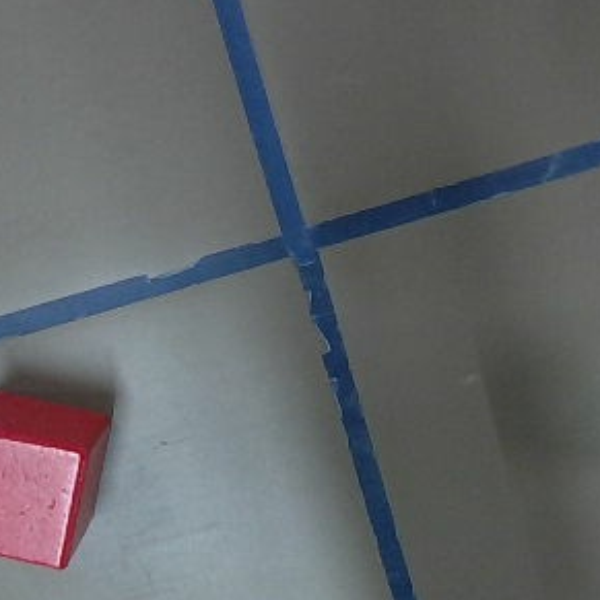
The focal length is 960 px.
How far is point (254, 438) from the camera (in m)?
0.398
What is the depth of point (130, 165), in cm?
37.4
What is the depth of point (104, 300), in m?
0.385
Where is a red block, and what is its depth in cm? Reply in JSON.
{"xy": [27, 454], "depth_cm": 34.6}
